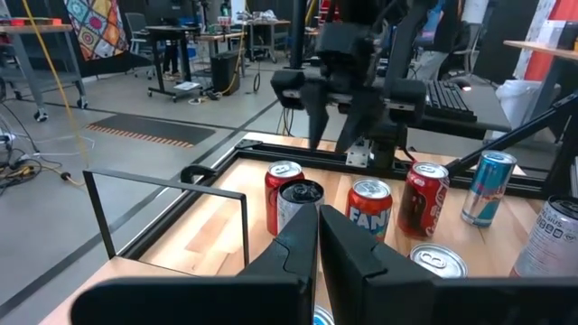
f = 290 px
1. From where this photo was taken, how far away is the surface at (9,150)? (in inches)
around 98.2 inches
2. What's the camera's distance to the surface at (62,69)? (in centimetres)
around 365.7 centimetres
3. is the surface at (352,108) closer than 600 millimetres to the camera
yes
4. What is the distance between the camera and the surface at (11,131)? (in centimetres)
around 286.9 centimetres
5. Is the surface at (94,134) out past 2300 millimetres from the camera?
yes
